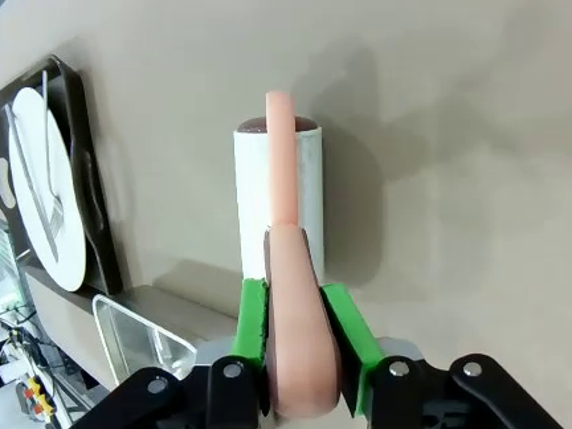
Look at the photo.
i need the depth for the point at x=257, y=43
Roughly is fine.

27cm

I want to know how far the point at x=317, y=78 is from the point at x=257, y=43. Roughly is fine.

5cm

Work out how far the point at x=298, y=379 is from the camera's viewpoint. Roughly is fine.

11cm

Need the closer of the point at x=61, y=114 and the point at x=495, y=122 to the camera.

The point at x=495, y=122

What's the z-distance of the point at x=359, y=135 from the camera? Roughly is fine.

24cm

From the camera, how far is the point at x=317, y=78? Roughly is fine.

25cm

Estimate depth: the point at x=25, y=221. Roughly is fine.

64cm

